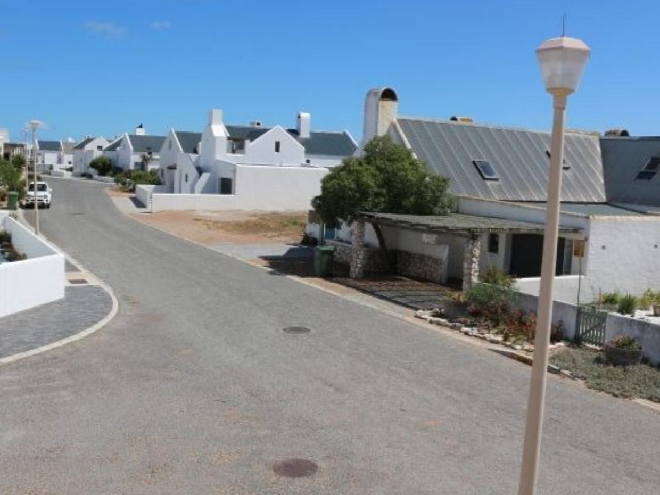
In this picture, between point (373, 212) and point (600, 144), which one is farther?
point (600, 144)

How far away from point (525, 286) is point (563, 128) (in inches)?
577

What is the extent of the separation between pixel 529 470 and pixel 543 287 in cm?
138

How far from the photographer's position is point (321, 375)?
1327cm

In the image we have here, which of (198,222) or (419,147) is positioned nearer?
(419,147)

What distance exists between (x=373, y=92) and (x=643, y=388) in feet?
56.0

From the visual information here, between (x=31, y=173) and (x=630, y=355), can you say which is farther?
(x=31, y=173)

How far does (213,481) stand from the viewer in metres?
8.67

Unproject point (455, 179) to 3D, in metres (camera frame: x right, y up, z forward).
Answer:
(4.83, 2.61, 26.58)

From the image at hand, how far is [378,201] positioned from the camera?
24.2m

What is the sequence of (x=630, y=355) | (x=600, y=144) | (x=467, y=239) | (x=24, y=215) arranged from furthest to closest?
(x=24, y=215) > (x=600, y=144) > (x=467, y=239) > (x=630, y=355)

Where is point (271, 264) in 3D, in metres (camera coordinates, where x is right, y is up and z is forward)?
(-2.32, -0.66, 27.56)

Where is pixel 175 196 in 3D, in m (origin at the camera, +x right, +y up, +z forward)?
(-10.64, 3.50, 48.07)

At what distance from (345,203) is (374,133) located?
4462 mm

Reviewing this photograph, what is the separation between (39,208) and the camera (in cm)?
4430

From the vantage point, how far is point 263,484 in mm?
8664

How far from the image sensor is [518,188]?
27.4m

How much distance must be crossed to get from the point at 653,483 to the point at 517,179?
769 inches

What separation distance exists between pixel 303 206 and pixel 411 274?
89.3 feet

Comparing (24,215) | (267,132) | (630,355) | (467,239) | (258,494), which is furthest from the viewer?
(267,132)

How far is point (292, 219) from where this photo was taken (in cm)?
4502

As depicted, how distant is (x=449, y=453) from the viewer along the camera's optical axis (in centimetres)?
995

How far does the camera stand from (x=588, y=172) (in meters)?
30.2
